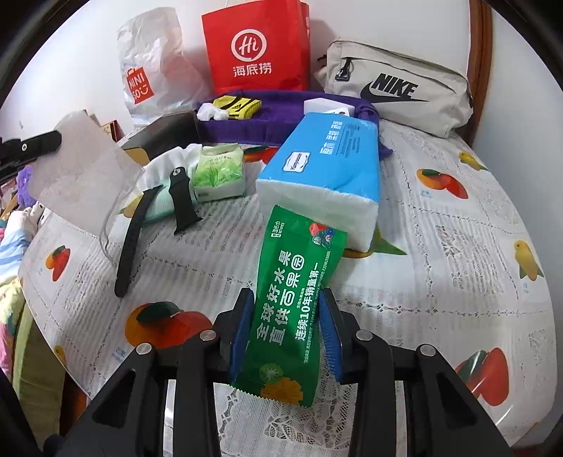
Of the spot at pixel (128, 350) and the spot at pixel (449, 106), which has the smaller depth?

the spot at pixel (128, 350)

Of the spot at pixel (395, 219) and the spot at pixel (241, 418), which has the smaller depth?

the spot at pixel (241, 418)

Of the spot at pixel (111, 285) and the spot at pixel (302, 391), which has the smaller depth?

the spot at pixel (302, 391)

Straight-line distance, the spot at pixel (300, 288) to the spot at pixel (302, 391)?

2.3 in

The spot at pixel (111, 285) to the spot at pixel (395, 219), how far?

11.1 in

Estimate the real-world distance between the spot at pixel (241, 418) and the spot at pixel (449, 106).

22.2 in

